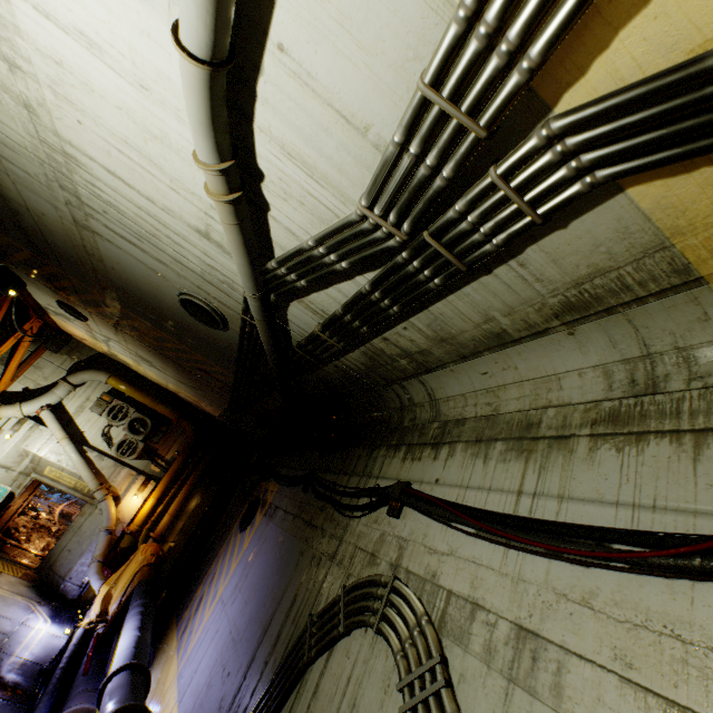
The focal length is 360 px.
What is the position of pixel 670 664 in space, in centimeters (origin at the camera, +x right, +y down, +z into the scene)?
(140, 137, 159)

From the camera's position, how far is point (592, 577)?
6.64ft

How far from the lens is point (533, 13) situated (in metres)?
1.33

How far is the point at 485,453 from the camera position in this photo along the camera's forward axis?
3.28 metres

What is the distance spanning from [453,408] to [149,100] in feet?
12.8

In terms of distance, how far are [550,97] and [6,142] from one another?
18.1 feet

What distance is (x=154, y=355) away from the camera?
10.2 metres

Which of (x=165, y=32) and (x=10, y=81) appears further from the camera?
(x=10, y=81)

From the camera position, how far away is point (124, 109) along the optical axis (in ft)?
9.30

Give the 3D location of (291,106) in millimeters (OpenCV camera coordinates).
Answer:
(-404, -1550, 2209)

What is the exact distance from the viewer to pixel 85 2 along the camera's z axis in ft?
7.32

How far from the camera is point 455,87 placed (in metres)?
1.63

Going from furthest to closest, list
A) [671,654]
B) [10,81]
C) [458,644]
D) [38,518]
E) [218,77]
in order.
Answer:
[38,518], [10,81], [458,644], [218,77], [671,654]

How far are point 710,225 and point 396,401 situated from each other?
12.3 ft

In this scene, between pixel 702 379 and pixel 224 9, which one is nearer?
pixel 224 9

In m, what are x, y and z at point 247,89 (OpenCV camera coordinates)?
(-0.68, -1.68, 2.24)

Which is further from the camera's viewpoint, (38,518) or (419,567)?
(38,518)

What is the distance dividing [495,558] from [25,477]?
16.0m

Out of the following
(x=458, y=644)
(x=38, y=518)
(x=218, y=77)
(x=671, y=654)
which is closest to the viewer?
(x=671, y=654)

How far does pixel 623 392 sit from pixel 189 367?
9293 millimetres

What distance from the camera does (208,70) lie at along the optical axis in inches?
76.7

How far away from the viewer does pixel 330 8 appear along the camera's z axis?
1.72m

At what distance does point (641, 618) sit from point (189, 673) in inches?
287
